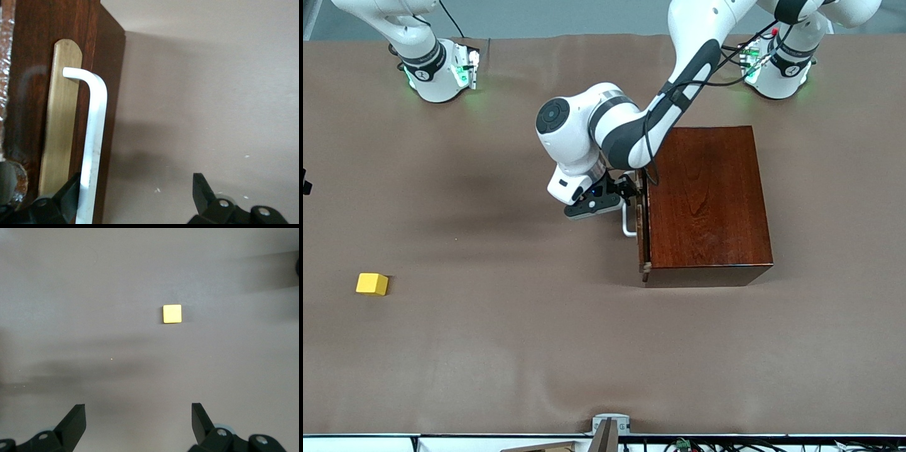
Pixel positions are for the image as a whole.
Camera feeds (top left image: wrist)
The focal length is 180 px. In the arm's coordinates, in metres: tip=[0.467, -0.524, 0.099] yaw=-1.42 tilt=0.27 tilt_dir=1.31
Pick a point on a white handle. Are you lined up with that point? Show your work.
White handle: pixel (93, 135)
Where the gripper would land: (162, 156)
Error right in the picture ≈ -0.018 m
Error up in the picture ≈ 0.047 m
Picture right, in the arm's axes = (cos(yaw), sin(yaw)) = (cos(-1.42), sin(-1.42)) = (0.150, -0.989)
Picture up, in the arm's axes = (-sin(yaw), cos(yaw)) = (0.989, 0.150)
Move = error right × picture right + error up × picture up = -0.018 × (0.150, -0.989) + 0.047 × (0.989, 0.150) = (0.044, 0.025) m
Target = tip + move = (0.467, -0.524) + (0.044, 0.025) = (0.511, -0.499) m
Length of the move = √(0.044² + 0.025²) = 0.051 m
Lined up (within 0.02 m)? 0.051 ≥ 0.02, so no
